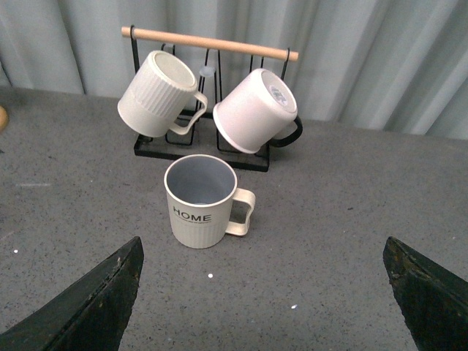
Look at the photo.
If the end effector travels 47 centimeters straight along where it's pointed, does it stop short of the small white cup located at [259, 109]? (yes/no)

No

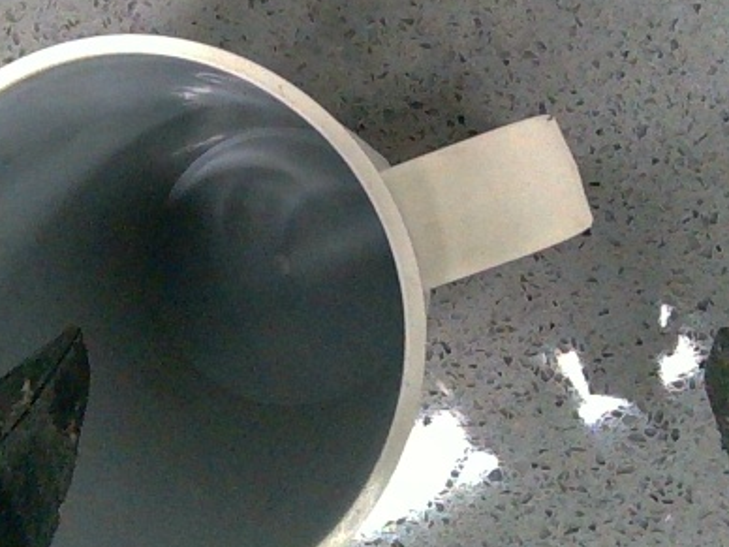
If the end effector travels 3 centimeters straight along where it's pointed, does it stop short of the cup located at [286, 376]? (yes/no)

Yes

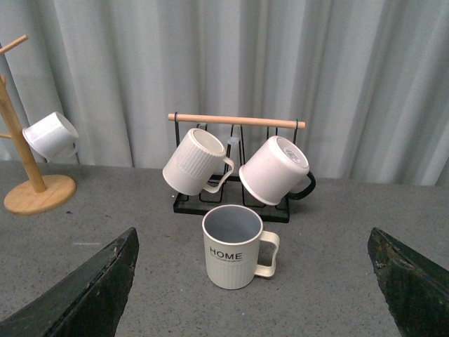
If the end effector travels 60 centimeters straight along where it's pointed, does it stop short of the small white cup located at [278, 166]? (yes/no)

No

